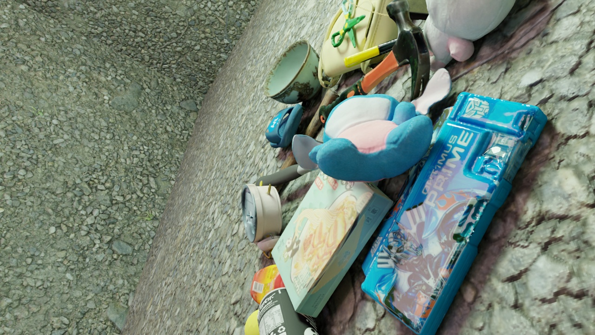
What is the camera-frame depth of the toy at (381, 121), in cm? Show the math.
Edge pixels: (292, 142), (449, 93)
Real size across the view ≈ 20.3 cm
Size in pixels = √((449 − 292)² + (142 − 93)²) = 164 px
Focal length ≈ 430 px
Depth = focal length × real size ÷ size in pixels = 430 × 20.3 ÷ 164 = 53.2 cm
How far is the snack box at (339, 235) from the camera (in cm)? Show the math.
Edge pixels: (376, 186), (293, 308)
Real size across the view ≈ 21.1 cm
Size in pixels = √((376 − 293)² + (308 − 186)²) = 148 px
Depth = focal length × real size ÷ size in pixels = 430 × 21.1 ÷ 148 = 61.3 cm
